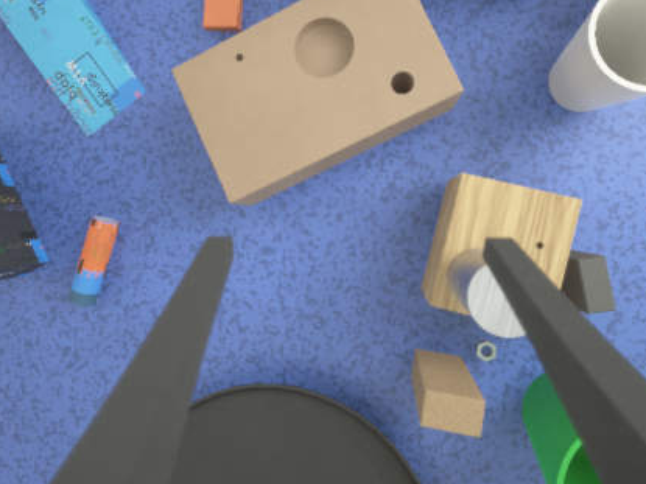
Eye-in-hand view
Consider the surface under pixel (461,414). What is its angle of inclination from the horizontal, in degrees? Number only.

0

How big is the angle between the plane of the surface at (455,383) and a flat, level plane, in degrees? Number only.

90

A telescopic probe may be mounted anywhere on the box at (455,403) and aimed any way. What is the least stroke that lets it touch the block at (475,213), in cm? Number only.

4.1

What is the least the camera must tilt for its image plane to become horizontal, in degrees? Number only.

9

